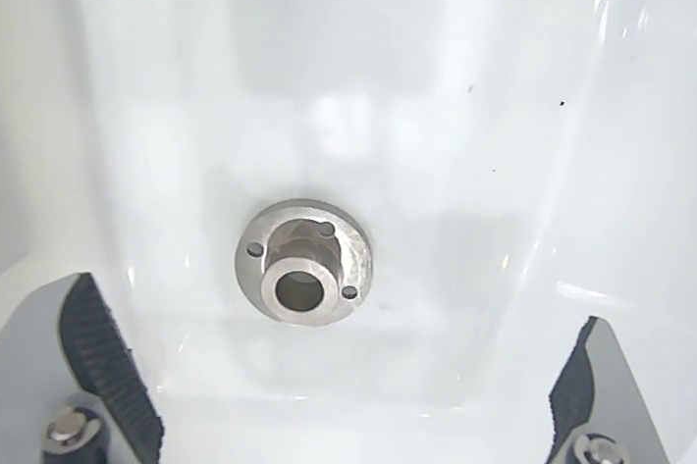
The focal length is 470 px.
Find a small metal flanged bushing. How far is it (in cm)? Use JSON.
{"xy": [302, 259], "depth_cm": 17.0}
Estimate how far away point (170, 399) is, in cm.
24.2
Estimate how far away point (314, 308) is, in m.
0.182
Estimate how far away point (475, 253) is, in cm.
19.2
